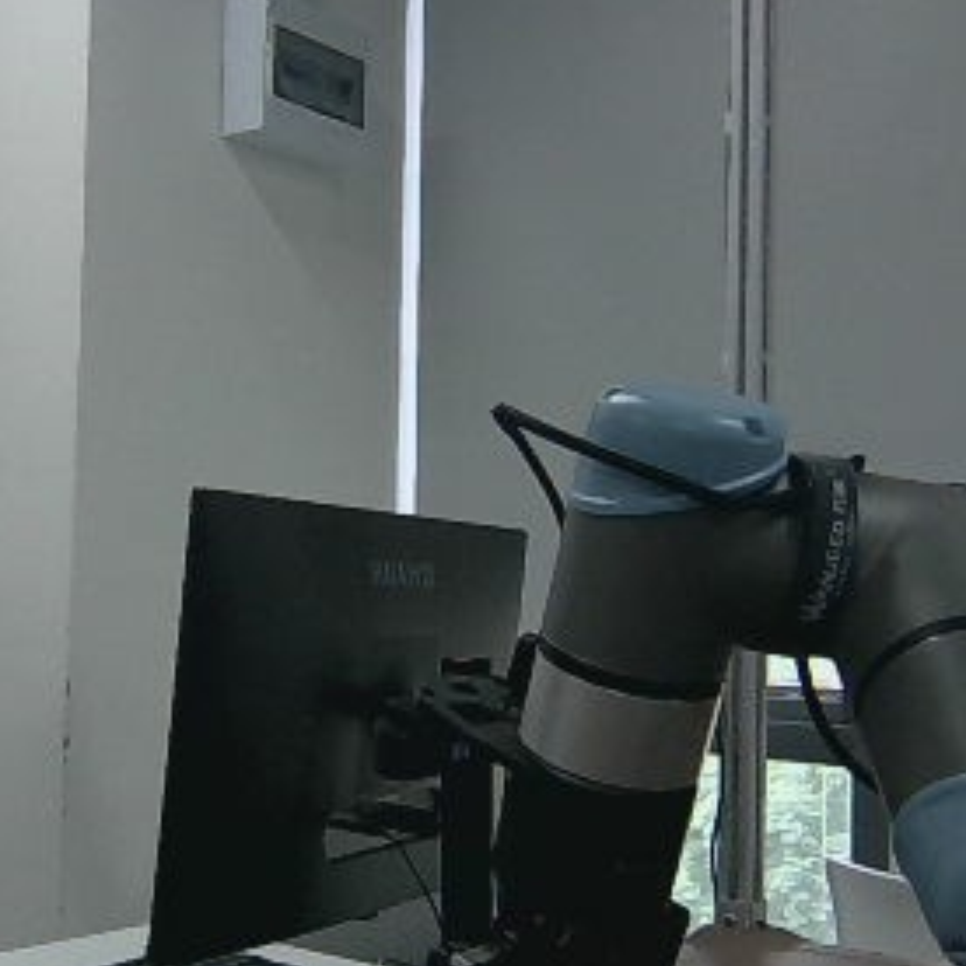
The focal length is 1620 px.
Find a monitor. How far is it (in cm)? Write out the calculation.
Location: (327, 610)
Endpoints: (319, 930), (360, 508)
Span in the image = √((360 - 319)² + (930 - 508)²) = 424 px
Real span ≈ 31.3 cm
Depth = focal length × real span / span in the image = 1620 × 31.3 / 424 = 119.6 cm
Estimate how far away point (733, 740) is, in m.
1.363
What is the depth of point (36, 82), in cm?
245.8
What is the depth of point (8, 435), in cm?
246.5
